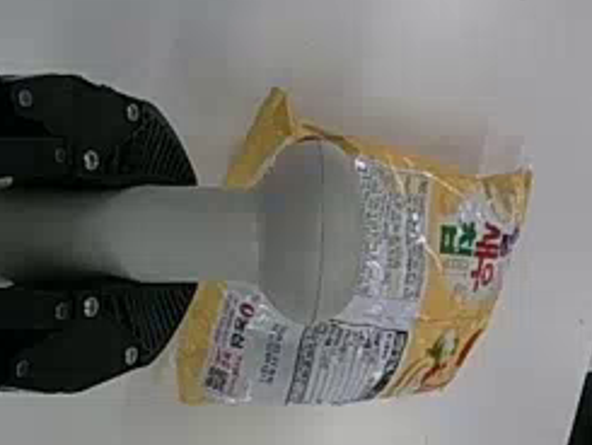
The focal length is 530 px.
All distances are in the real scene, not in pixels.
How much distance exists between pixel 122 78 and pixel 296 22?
0.10 metres

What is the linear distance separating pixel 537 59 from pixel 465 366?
0.26m

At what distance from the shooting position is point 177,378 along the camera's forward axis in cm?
30.6

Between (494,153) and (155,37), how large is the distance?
263 millimetres

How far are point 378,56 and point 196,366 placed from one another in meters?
0.22

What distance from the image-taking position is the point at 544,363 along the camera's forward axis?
48.7 centimetres

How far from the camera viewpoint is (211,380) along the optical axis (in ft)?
0.95

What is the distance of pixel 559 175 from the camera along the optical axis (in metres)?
0.44

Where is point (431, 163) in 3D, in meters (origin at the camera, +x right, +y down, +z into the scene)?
(0.083, -0.036, 0.314)

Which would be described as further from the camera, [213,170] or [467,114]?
[467,114]

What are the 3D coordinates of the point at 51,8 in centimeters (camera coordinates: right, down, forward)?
(-11.4, -10.1, 26.3)

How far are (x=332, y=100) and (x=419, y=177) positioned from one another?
7.8cm

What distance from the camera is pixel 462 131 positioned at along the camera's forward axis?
0.39 m

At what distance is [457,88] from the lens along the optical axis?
37.6cm

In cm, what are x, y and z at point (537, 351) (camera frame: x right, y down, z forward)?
(23.3, 12.5, 47.9)

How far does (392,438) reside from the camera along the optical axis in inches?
16.48

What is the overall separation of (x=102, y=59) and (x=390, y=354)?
0.727 feet

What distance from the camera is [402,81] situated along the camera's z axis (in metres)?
0.35

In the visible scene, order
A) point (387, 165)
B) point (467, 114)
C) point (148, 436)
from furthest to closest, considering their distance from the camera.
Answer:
point (467, 114)
point (148, 436)
point (387, 165)

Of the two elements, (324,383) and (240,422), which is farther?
(240,422)

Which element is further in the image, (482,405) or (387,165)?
(482,405)

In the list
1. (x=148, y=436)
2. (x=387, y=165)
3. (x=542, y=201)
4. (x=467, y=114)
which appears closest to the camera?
(x=387, y=165)

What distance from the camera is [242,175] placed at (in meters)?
0.29
